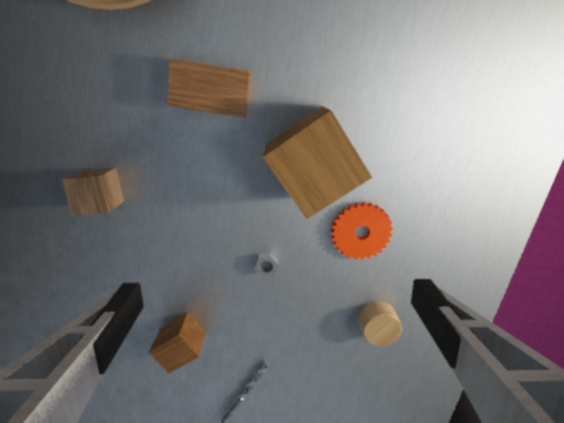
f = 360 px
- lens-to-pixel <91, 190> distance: 28.1 centimetres.
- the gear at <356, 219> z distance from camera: 31.6 centimetres.
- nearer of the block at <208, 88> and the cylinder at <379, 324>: The block.
